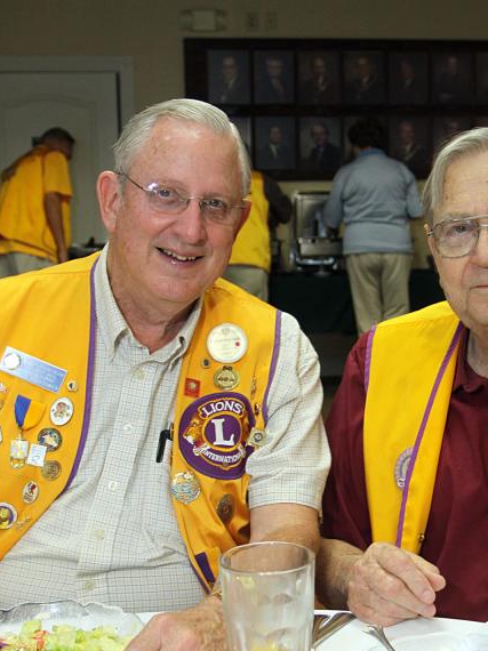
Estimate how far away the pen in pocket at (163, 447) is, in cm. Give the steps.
Edges: (166, 427), (161, 462)
Real size ≈ 6.2 cm
Apparent size = √((166 − 161)² + (462 − 427)²) = 35 px
Focal length ≈ 950 px
Depth = focal length × real size / apparent size = 950 × 6.2 / 35 = 168.3 cm
